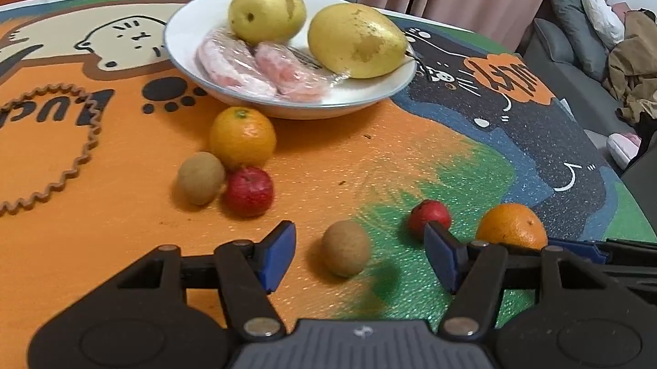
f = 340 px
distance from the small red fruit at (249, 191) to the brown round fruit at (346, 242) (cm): 5.6
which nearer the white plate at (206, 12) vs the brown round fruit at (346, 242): brown round fruit
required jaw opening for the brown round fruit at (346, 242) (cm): 2.4
